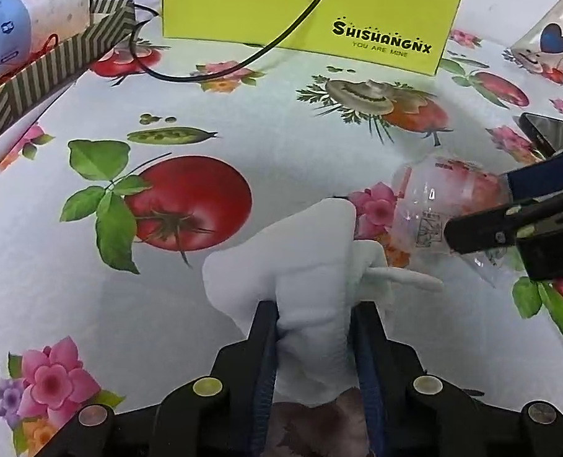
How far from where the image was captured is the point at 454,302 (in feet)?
0.55

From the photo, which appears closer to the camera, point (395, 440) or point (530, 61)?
point (395, 440)

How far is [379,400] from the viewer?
0.08m

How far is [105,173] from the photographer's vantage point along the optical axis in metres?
0.20

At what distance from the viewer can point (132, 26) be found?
12.82 inches

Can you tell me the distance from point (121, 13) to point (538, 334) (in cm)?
41.5

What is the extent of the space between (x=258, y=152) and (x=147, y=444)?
7.15 inches

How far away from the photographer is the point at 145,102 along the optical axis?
9.80 inches

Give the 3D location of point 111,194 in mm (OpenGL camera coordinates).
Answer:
(-93, 18, -192)

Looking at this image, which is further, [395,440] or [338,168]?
[338,168]

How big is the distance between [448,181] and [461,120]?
0.13 metres

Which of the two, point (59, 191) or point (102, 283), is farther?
point (59, 191)

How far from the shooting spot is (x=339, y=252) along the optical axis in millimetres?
112

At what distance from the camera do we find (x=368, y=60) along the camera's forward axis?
326mm

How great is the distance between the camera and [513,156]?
0.25 m

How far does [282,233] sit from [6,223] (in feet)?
0.53

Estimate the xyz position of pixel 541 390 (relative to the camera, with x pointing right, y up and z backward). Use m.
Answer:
(0.121, -0.079, -0.138)

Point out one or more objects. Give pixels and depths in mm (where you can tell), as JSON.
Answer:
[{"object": "tissue pack", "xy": [10, 18]}, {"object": "white rolled sock", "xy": [296, 271], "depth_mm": 113}, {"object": "clear plastic packet", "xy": [438, 197]}, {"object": "vegetable-print tablecloth", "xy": [128, 328], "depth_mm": 147}]
